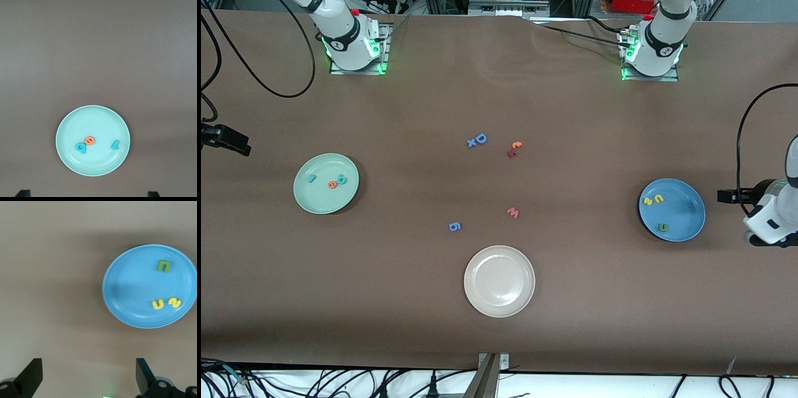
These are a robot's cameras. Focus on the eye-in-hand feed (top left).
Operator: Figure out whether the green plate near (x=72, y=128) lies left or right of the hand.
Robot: Left
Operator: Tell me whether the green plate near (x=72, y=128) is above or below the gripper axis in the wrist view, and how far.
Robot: Up: 0.4 centimetres
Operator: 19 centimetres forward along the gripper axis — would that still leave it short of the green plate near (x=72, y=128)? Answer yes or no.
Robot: Yes
